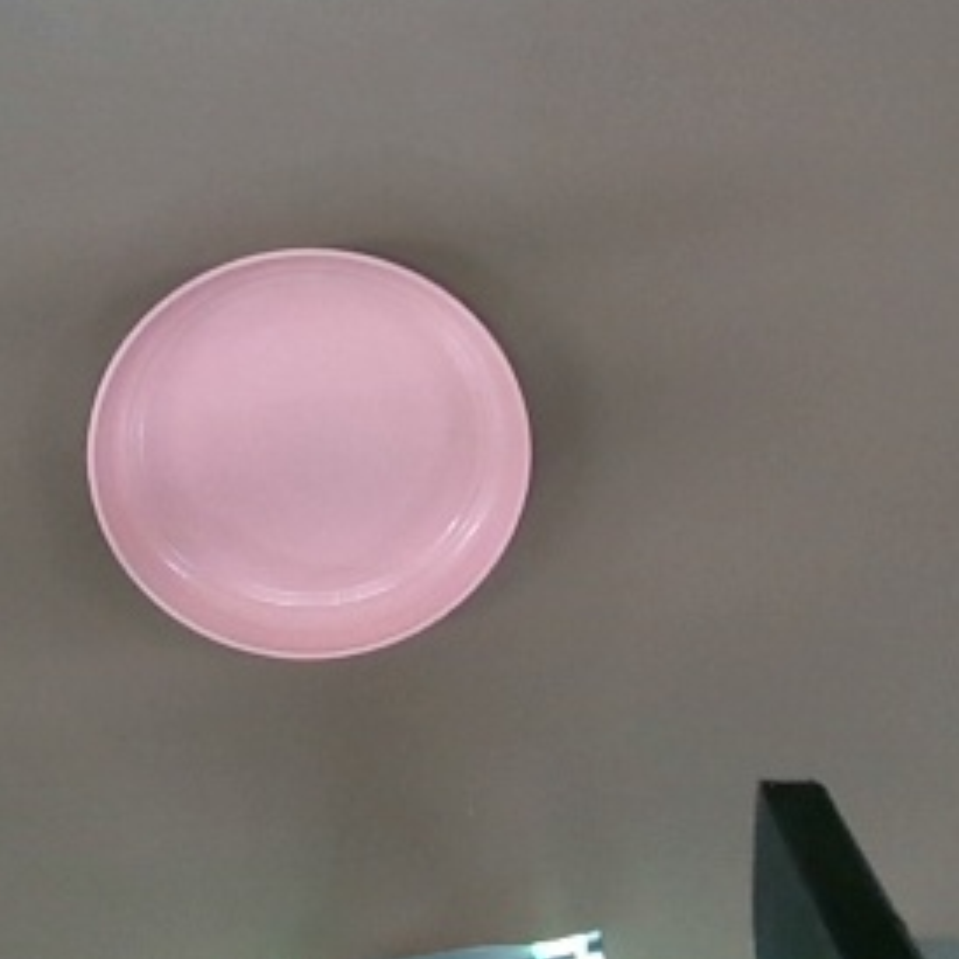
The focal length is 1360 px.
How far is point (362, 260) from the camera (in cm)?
58.4
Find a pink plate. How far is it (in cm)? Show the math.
Position in the image: (306, 456)
Edges: (89, 453), (530, 453)
Apparent size = 530 - 89 = 441 px
True size ≈ 19.7 cm
Distance from the camera = focal length · true size / apparent size = 1360 · 19.7 / 441 = 60.8 cm
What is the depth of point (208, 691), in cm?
66.2
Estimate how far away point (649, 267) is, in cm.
62.3
